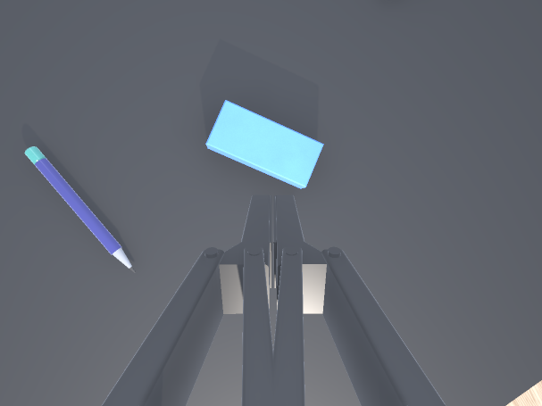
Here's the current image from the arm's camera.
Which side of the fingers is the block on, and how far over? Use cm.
0.6 centimeters left
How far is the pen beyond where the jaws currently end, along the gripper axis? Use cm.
8.8 centimeters
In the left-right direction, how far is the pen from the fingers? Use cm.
15.4 centimeters left
